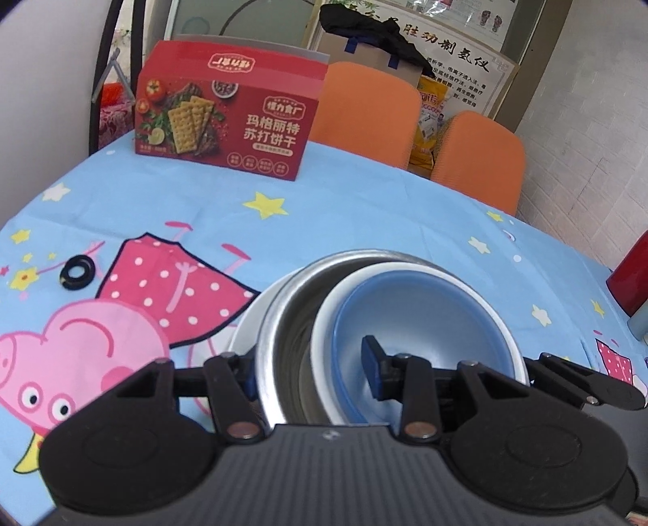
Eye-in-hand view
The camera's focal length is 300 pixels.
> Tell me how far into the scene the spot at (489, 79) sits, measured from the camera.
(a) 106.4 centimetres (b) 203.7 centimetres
a
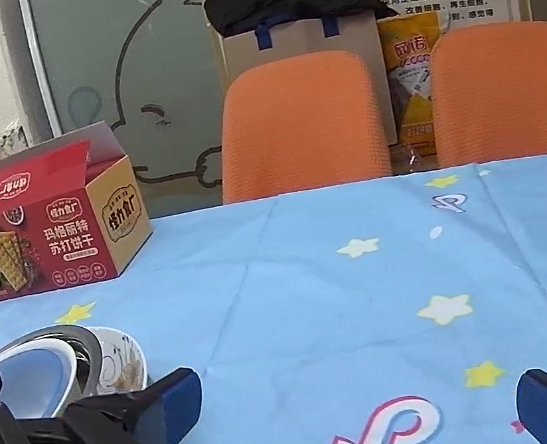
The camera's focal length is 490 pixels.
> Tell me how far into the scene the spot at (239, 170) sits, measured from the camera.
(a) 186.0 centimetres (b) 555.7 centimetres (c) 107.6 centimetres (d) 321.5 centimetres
c
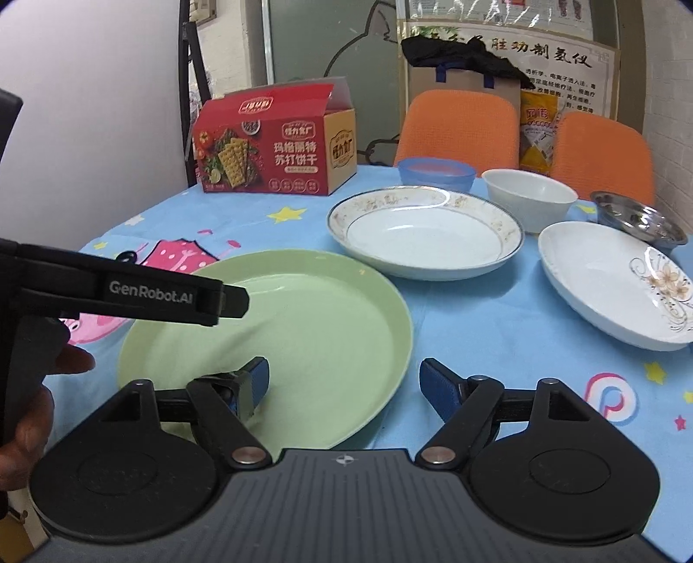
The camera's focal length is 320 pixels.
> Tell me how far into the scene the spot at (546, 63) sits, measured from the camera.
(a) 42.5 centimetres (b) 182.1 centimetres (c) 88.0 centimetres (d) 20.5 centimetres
c
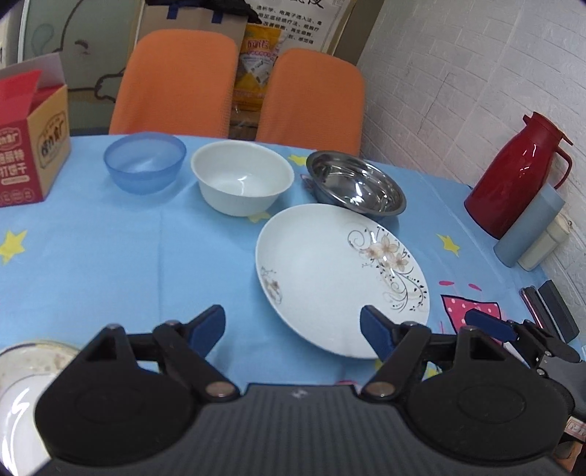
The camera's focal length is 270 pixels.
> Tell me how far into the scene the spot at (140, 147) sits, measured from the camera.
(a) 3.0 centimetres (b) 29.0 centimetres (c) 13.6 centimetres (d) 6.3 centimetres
b
